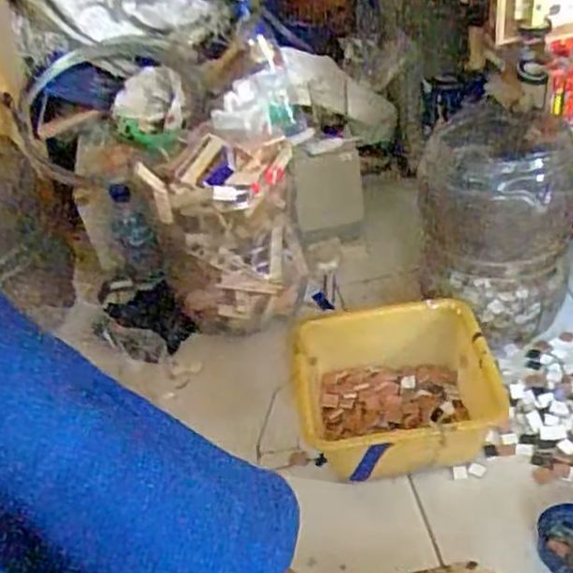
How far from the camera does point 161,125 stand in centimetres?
138.2

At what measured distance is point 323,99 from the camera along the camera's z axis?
132.5 centimetres

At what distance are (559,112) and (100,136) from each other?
0.80 meters

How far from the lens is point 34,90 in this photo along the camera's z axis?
4.858 ft

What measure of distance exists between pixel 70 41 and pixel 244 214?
619mm

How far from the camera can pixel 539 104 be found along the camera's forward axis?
1.12m

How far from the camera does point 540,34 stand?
3.461 ft

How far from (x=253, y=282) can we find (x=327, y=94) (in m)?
0.39

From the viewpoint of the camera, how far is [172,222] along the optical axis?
1.11 meters

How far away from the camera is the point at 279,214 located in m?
1.13

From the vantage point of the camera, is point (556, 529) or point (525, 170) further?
point (525, 170)

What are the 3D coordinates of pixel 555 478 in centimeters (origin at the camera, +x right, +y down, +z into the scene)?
(36.4, 25.9, 89.4)

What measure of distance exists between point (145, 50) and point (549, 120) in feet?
2.54

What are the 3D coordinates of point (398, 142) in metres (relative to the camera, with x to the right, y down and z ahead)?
(0.235, -0.289, 1.485)

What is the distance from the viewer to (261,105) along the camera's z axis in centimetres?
134.0

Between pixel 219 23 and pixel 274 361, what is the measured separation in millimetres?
701

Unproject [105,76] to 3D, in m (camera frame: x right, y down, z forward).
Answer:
(-0.335, -0.392, 1.507)

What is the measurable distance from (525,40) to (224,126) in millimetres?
494

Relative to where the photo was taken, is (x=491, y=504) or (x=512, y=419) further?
(x=512, y=419)

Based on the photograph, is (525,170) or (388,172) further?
(388,172)

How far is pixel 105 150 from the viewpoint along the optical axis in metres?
1.37

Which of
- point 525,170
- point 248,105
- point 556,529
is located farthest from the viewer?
point 248,105

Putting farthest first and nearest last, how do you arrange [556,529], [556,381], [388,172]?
[388,172] > [556,381] > [556,529]
